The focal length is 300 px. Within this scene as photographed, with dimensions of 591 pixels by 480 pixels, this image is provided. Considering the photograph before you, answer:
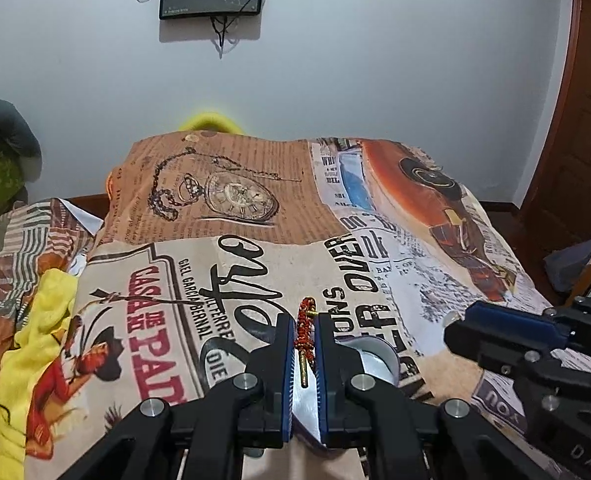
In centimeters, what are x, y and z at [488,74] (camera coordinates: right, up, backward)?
(106.3, 93.4, -124.9)

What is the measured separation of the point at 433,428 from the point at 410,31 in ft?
5.025

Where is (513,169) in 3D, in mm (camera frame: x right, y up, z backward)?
(1521, 508, -1681)

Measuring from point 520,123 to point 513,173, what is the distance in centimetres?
38.4

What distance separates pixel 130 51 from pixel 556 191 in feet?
8.133

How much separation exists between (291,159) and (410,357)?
0.523 m

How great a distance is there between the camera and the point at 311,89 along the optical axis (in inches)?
47.82

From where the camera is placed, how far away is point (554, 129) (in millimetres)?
1351

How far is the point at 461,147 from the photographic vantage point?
1.518 m

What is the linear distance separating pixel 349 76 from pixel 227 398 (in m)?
1.394

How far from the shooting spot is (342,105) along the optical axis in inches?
50.42

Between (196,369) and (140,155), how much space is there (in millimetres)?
439

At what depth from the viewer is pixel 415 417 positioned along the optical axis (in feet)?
0.212

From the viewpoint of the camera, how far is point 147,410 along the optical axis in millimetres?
65

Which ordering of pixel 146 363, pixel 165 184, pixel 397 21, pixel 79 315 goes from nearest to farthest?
1. pixel 146 363
2. pixel 79 315
3. pixel 165 184
4. pixel 397 21

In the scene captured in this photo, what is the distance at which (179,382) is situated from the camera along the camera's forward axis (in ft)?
0.702

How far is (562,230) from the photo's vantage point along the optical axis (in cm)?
138.8

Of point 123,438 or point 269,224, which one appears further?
point 269,224

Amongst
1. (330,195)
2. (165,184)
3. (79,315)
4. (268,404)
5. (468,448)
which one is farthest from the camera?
(330,195)

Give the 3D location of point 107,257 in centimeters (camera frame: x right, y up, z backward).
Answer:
(-25.3, -2.1, -35.2)

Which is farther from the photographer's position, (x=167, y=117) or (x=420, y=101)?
(x=420, y=101)

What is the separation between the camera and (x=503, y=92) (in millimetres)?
1323

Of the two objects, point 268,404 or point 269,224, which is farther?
point 269,224
